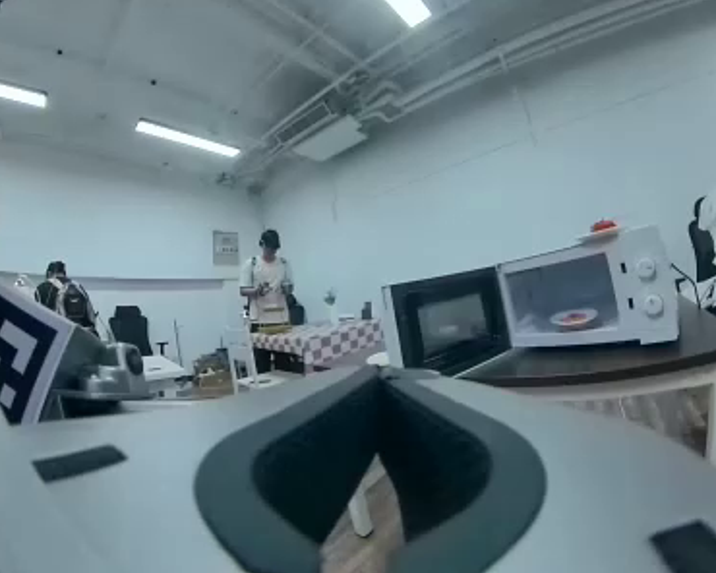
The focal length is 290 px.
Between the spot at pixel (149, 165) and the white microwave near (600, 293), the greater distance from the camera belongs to the spot at pixel (149, 165).
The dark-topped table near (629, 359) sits 0.5m from the camera.
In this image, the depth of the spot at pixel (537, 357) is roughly 0.7m.
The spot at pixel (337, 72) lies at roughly 2.5m from the camera.
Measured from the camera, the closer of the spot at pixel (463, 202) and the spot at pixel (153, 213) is the spot at pixel (463, 202).
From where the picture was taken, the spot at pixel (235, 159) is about 3.9m away.
